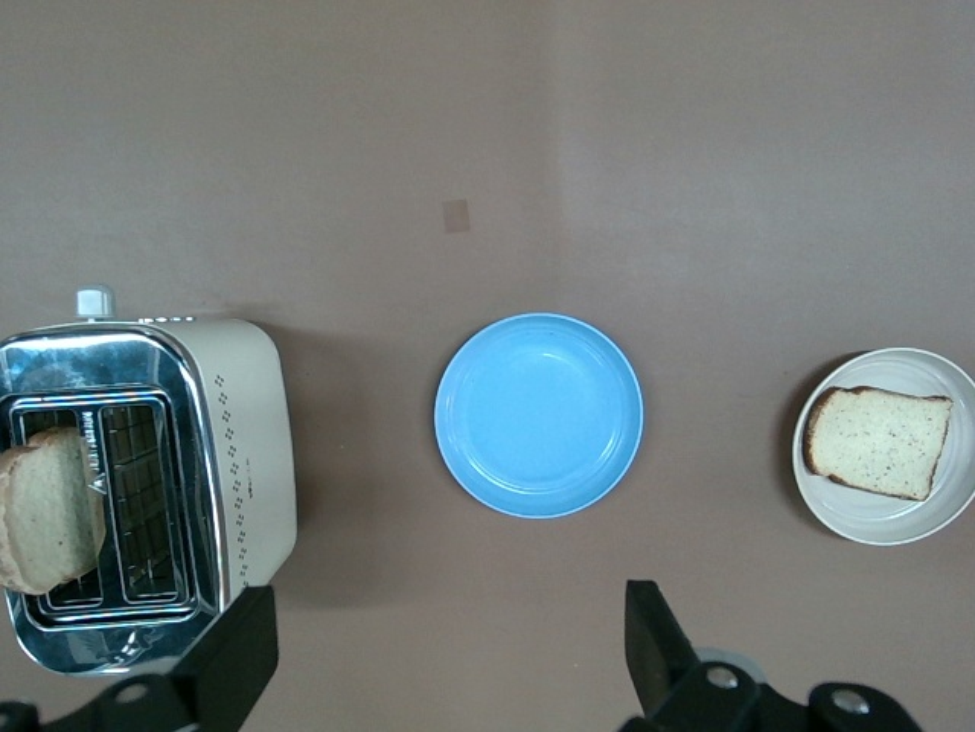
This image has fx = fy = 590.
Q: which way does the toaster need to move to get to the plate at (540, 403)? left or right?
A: right
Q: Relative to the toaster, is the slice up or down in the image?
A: down
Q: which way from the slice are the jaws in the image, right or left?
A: right
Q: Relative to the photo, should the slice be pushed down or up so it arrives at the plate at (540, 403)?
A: up
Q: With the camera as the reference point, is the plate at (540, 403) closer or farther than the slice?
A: farther
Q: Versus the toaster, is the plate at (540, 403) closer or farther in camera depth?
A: farther
